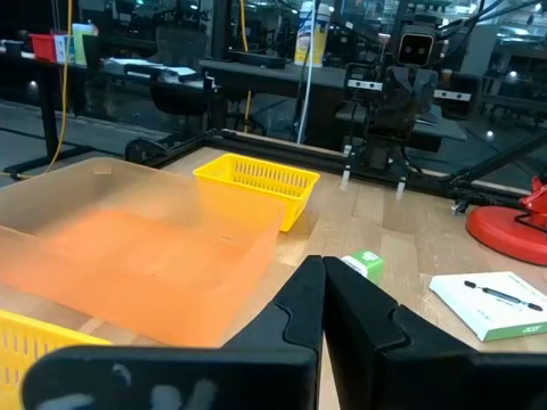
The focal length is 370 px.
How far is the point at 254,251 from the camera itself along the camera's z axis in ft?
1.113

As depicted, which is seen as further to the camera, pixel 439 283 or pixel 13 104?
pixel 13 104

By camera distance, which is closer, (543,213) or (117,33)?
(543,213)

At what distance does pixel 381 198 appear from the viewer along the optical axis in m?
0.647

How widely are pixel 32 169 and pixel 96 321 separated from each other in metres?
2.812

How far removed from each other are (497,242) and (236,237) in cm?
36.7

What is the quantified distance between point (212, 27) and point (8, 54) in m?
1.809

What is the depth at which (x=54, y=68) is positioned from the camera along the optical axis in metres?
2.286

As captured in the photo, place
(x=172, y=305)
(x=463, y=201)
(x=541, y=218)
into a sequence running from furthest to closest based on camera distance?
1. (x=463, y=201)
2. (x=541, y=218)
3. (x=172, y=305)

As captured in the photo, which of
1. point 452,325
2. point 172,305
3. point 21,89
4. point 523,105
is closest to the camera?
point 172,305

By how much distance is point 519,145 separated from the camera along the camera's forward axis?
62.3 centimetres

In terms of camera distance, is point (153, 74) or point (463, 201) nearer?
point (463, 201)

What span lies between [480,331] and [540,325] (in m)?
0.071

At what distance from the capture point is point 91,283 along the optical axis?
294 mm

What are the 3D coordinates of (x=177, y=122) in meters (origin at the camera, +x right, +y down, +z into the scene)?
(-0.919, -0.789, 3.551)

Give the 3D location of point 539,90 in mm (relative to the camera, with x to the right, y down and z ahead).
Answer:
(2124, -913, 2880)

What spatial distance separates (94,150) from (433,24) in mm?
3078

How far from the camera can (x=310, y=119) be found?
1063mm

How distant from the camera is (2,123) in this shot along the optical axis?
336.6cm

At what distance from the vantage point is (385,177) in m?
0.704

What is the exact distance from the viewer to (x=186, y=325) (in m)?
0.279

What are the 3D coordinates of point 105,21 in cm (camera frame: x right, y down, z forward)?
(-146.4, -160.4, 323.0)

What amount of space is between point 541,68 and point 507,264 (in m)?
3.167
